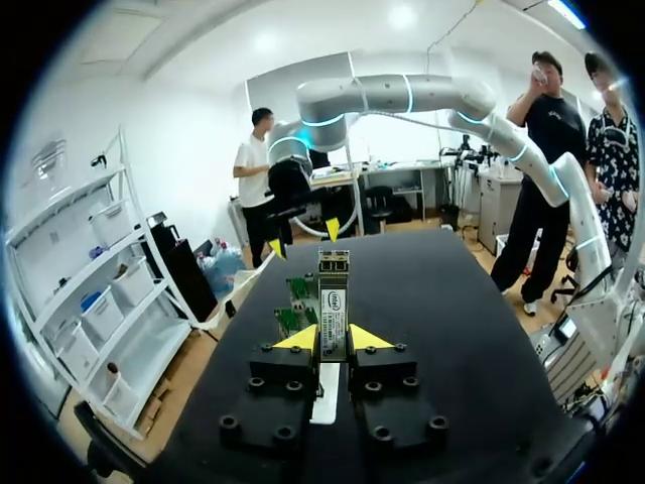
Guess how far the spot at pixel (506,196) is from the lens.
53.6 in
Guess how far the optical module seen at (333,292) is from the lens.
4.1 in
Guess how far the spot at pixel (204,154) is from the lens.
86.3 in
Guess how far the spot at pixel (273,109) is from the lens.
103.6 in
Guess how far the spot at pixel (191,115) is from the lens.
73.4 in
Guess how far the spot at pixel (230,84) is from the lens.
90.7 in
